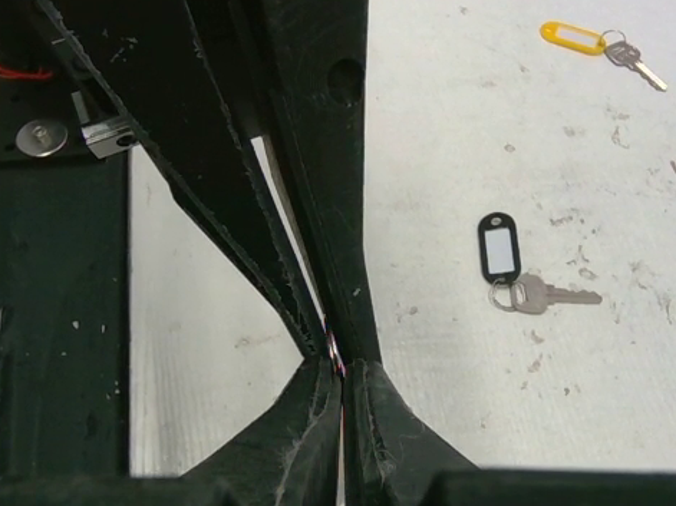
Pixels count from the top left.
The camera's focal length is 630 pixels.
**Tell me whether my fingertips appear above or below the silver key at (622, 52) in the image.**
below

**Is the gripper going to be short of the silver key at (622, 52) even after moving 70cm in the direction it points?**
no

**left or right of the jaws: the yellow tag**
right

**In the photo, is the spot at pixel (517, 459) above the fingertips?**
no

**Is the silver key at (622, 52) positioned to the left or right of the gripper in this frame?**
right

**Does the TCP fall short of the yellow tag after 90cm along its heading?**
no

